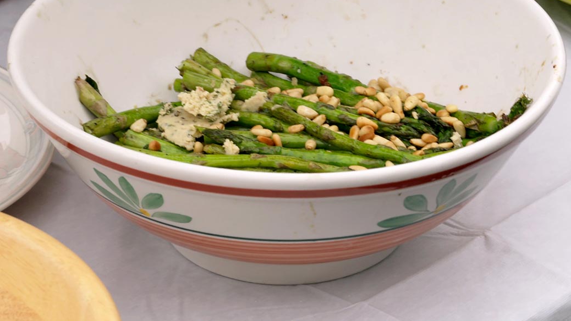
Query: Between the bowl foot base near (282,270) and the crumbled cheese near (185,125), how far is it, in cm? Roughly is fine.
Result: 11 centimetres
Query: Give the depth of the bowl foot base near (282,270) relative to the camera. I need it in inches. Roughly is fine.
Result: 18 inches
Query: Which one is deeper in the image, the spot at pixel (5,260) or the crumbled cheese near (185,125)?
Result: the crumbled cheese near (185,125)
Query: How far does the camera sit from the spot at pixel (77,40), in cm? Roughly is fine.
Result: 54 centimetres
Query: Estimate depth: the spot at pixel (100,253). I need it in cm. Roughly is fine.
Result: 50 centimetres
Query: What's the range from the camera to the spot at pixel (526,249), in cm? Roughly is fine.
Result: 50 centimetres
